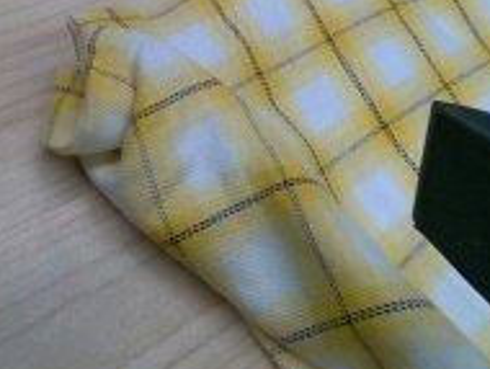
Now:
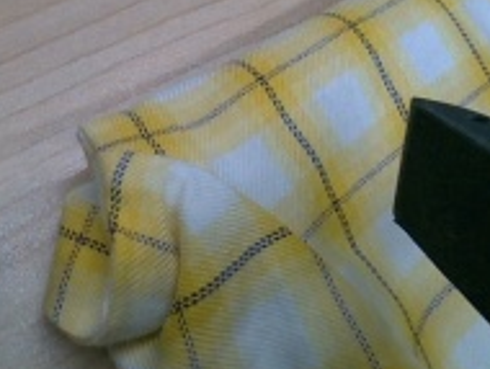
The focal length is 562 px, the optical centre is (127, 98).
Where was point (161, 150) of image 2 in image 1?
[126, 26]
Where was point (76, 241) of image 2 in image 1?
[64, 92]
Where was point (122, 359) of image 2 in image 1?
[94, 172]
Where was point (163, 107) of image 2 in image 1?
[131, 6]
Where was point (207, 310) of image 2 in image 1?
[155, 123]
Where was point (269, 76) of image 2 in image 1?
out of view
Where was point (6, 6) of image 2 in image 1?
out of view
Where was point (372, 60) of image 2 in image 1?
out of view
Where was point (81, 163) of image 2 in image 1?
[71, 60]
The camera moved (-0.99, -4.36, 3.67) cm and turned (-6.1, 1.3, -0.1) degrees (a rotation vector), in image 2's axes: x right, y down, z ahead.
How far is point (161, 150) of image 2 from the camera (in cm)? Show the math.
In image 1: (126, 26)
Lens distortion: small
Corrected for the turn = (126, 26) rotated by (6.1, -1.3, 0.1) degrees = (113, -36)
Disparity in y = -36 - 150 = -186 px
Pixels from centre = -36 - 98 = -134 px
Depth = (focal length × move down - pixels from centre × move ahead) / disparity = (562 × (-4.36) - (-134) × 3.67) / (-186) = (-2450.32 - (-491.78)) / (-186) = -1958.54 / (-186) = 10.5 cm
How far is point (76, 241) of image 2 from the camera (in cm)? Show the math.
In image 1: (64, 92)
Lens distortion: small
Corrected for the turn = (64, 92) rotated by (6.1, -1.3, 0.1) degrees = (51, 32)
Disparity in y = 32 - 241 = -209 px
Pixels from centre = 32 - 98 = -66 px
Depth = (focal length × move down - pixels from centre × move ahead) / disparity = (562 × (-4.36) - (-66) × 3.67) / (-209) = (-2450.32 - (-242.22)) / (-209) = -2208.1 / (-209) = 10.6 cm
